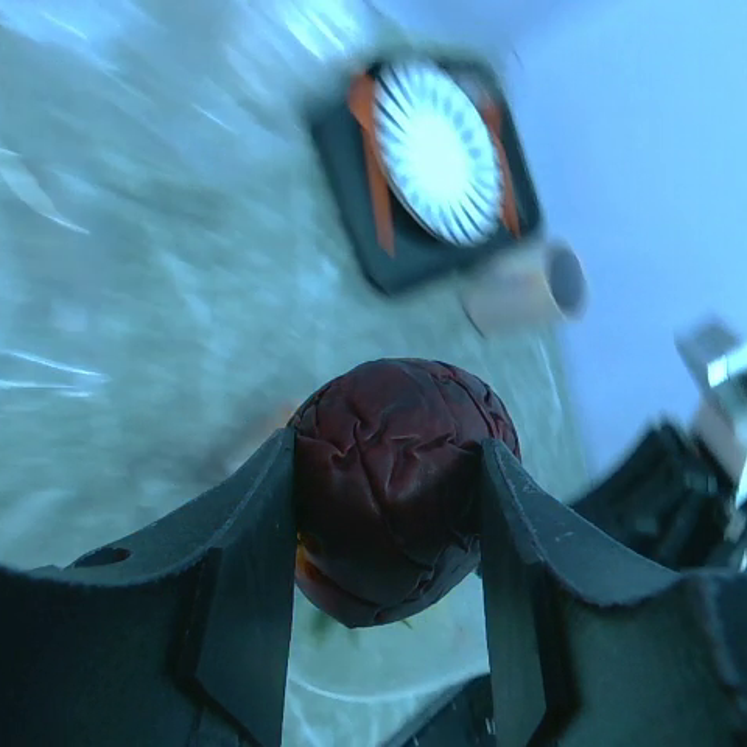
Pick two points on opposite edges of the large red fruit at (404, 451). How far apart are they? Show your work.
True size ≈ 5.8 cm
Endpoints: (401, 360), (411, 614)
Apparent size = √((411 − 401)² + (614 − 360)²) = 254 px
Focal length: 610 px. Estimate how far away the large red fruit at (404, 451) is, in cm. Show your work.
Distance from the camera = focal length × true size / apparent size = 610 × 5.8 / 254 = 13.9 cm
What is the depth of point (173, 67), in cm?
48.5
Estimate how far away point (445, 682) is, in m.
0.618
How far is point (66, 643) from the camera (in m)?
0.043
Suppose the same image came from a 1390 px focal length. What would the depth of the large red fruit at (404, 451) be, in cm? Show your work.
Distance from the camera = focal length × true size / apparent size = 1390 × 5.8 / 254 = 31.7 cm
